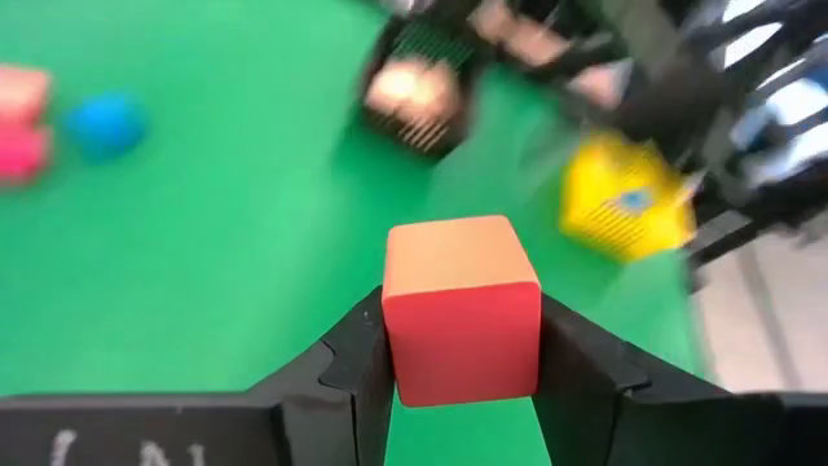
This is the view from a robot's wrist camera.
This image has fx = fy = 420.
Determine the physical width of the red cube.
~3.1 cm
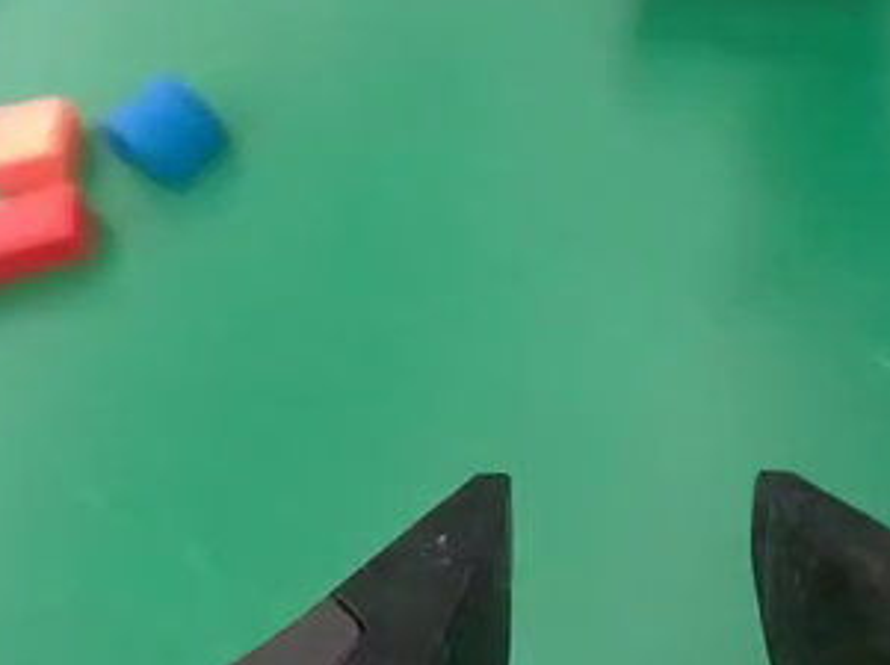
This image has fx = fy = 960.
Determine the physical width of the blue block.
~3.4 cm
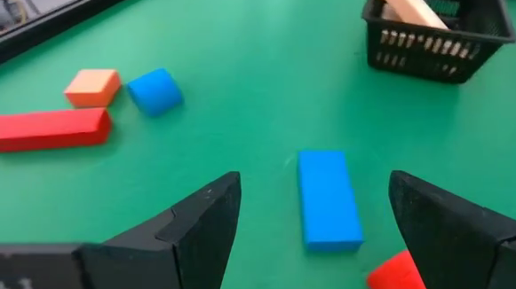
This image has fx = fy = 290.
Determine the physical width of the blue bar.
~3.1 cm
